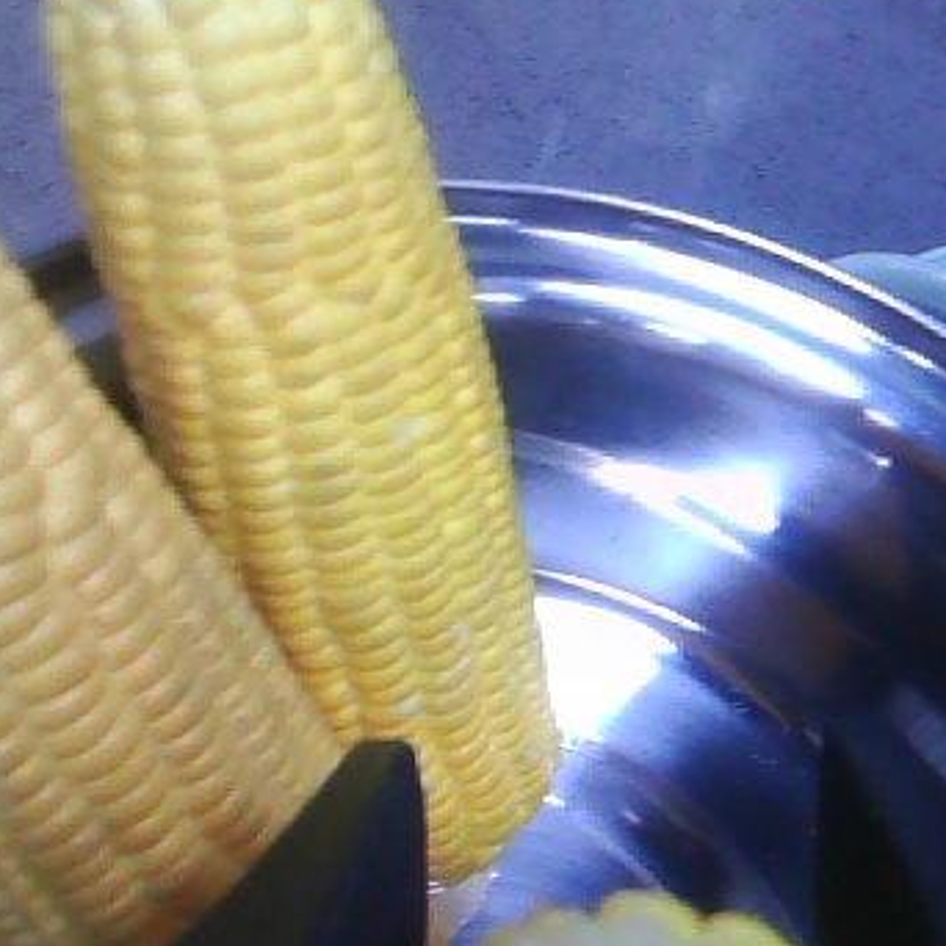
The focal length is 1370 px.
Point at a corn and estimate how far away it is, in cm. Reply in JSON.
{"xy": [275, 239], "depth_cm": 16.0}
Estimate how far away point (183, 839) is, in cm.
15.6
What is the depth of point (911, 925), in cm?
8.9
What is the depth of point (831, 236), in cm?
48.6
